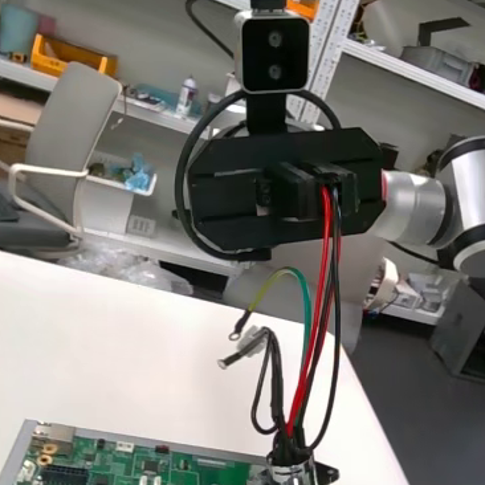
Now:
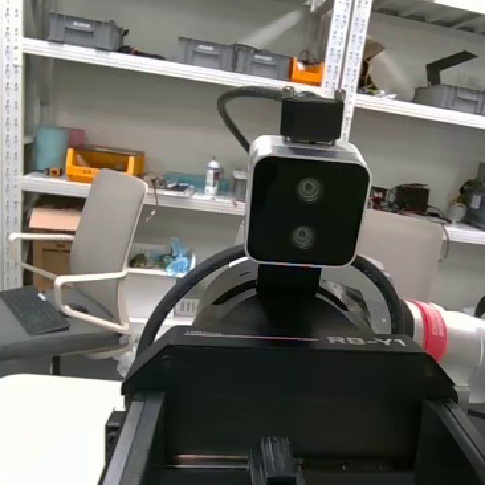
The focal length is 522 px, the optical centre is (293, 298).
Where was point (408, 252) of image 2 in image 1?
hidden
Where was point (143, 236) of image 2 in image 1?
[105, 145]
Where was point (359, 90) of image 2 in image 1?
[350, 35]
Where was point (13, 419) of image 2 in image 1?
out of view
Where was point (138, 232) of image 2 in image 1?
[100, 140]
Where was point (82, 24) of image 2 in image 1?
out of view
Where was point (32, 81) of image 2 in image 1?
out of view
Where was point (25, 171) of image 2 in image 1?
out of view
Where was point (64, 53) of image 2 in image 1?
out of view
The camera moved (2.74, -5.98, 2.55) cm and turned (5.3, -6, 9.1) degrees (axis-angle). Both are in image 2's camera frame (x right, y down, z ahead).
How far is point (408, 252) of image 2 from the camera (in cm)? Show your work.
Same point in image 1: hidden, so can't triangulate
Depth by eye ≈ 193.6 cm
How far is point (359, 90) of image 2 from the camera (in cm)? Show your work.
Same point in image 1: (350, 35)
Lens distortion: small
With the camera's turn undone = (350, 35) rotated by (-5.3, 6, -9.1) degrees = (365, 80)
Parallax in y = 80 - 90 = -10 px
Pixels from centre = 80 - 298 = -218 px
Depth = (focal length × move down - pixels from centre × move ahead) / parallax = (522 × (-5.98) - (-218) × 2.55) / (-10) = (-3121.56 - (-555.9)) / (-10) = -2565.66 / (-10) = 256.6 cm
